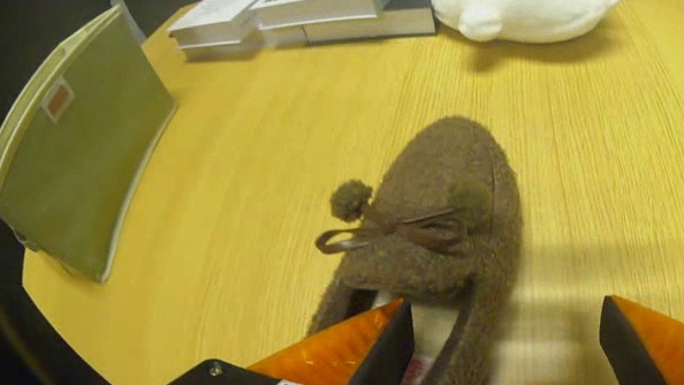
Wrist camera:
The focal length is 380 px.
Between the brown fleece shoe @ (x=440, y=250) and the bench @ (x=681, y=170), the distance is 19.5 cm.
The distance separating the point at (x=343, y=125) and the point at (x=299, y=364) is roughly 25.2 cm.
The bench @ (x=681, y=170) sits 18.4 cm from the camera.
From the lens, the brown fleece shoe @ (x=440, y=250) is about 16.1 cm away.
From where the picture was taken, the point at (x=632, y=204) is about 19.1 cm away.
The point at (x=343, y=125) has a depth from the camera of 32.6 cm.
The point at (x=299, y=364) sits 11.0 cm from the camera.
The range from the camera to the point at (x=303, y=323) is 24.5 cm.
